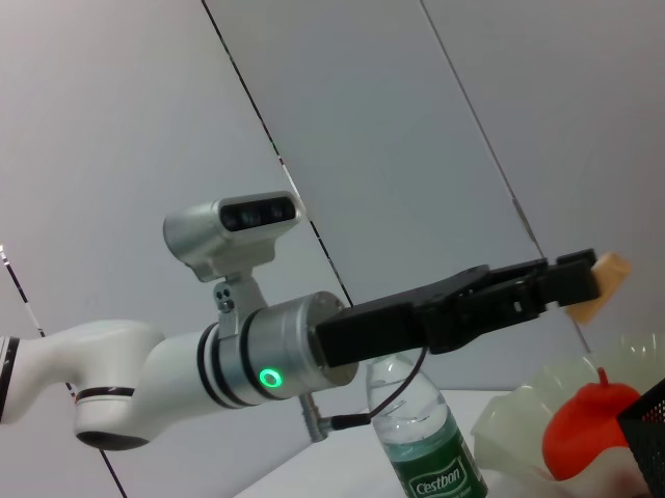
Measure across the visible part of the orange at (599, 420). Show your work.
Actual size ≈ 8.4 cm
Opposite edges: (550, 470), (632, 388)
Apparent size = √((632 - 550)² + (470 - 388)²) = 116 px
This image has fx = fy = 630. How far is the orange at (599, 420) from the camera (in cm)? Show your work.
Distance = focal length × actual size / apparent size = 630 × 8.4 / 116 = 45.6 cm
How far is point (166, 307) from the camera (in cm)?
86.9
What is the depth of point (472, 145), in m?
0.64
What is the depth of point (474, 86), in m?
0.61
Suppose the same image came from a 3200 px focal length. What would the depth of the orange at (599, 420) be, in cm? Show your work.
Distance = focal length × actual size / apparent size = 3200 × 8.4 / 116 = 231.7 cm
